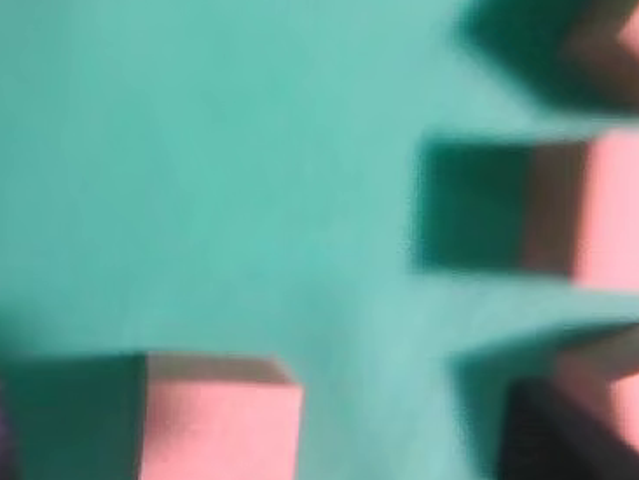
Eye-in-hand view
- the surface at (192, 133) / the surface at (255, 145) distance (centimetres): 1.4
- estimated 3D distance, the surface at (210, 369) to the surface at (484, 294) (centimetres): 6.9
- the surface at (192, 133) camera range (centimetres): 18.9
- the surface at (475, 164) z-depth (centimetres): 20.2
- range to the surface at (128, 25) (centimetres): 18.2
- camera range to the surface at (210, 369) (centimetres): 18.2
